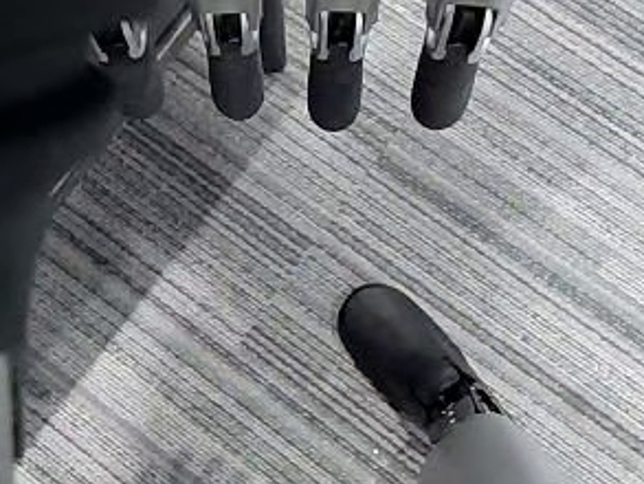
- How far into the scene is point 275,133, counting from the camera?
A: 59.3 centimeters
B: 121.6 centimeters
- A
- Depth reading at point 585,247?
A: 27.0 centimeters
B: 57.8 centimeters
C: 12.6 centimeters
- B
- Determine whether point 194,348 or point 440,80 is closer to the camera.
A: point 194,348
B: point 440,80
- B
